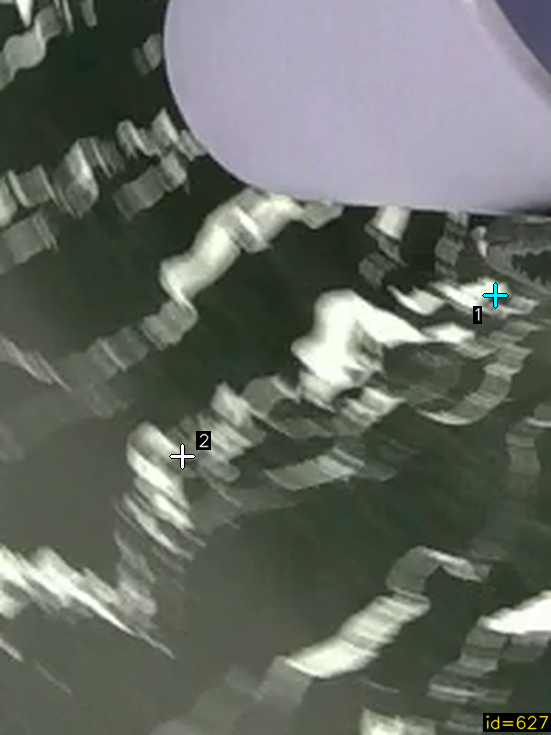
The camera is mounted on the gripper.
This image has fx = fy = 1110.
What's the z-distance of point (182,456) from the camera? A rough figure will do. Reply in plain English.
About 398 mm.

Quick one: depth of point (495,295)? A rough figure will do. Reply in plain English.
Roughly 381 mm.

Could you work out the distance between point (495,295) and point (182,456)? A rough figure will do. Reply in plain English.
Just about 122 mm.

